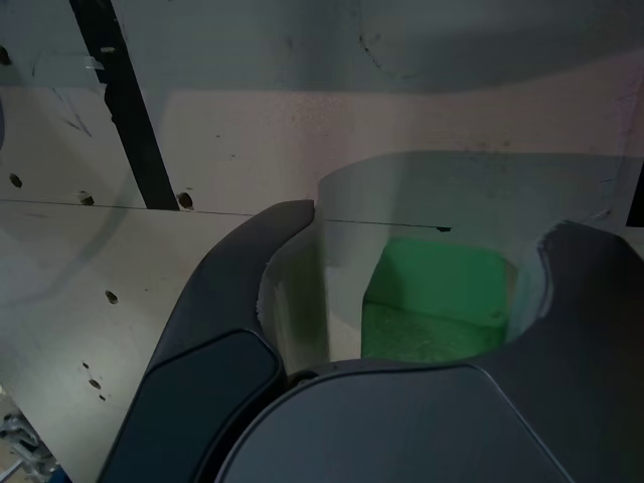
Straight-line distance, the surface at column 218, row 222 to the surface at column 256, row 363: 11.6cm.
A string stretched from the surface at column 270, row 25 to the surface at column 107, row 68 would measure 7.6cm.
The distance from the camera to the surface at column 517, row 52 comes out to 10.5cm.
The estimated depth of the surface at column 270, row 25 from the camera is 12.5cm.
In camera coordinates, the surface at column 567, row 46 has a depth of 10.1cm.
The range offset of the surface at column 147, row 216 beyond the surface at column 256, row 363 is 12.3cm.
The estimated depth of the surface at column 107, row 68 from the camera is 15.7cm.
